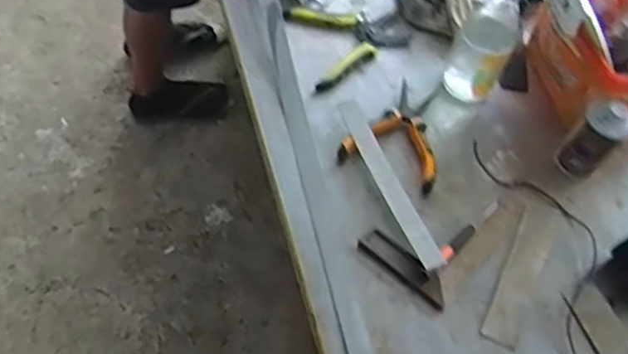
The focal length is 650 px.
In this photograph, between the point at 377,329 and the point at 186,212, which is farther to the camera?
the point at 186,212

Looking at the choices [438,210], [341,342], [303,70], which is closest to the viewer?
[341,342]

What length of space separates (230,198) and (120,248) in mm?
283

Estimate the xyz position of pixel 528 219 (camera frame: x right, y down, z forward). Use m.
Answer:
(0.240, 0.047, 0.730)

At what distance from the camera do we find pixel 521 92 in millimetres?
839

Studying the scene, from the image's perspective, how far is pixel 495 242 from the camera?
0.708 metres

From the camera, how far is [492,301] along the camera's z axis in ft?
2.219

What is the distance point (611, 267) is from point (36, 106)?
144.0 centimetres

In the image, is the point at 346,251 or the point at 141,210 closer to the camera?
the point at 346,251

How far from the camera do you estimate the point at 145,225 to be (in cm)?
150.5

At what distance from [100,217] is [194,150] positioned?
0.288 m

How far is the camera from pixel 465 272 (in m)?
0.687

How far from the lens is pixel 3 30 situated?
5.895ft

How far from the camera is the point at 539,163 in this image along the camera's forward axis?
78.5 cm

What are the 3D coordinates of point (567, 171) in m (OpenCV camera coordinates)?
(0.304, -0.007, 0.782)

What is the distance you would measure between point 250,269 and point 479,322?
0.879 metres

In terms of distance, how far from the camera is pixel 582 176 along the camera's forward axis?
783 millimetres

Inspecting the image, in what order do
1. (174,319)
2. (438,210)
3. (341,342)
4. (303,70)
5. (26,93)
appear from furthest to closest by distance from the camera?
(26,93), (174,319), (303,70), (438,210), (341,342)

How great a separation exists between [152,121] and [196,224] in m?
0.324

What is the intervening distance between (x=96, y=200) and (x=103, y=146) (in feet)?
0.513

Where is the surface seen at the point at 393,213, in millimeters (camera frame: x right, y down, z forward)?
(87, 40, 716)

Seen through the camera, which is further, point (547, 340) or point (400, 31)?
point (400, 31)

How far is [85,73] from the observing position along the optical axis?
1752mm
